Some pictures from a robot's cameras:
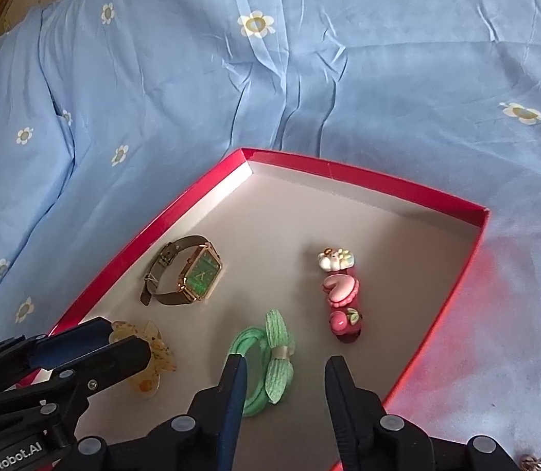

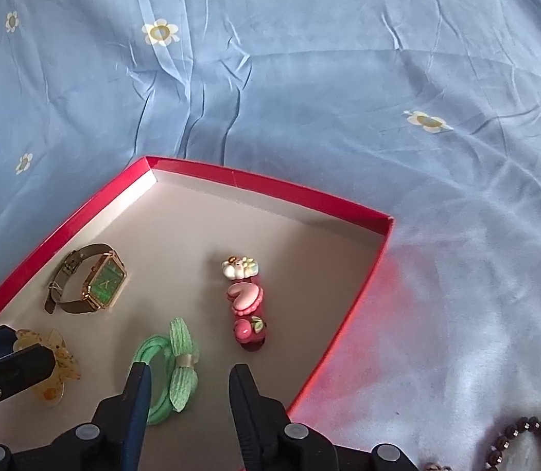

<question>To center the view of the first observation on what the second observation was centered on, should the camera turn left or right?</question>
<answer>right</answer>
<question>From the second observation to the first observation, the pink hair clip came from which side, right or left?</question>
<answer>left</answer>
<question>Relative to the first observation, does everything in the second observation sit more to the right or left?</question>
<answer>left</answer>
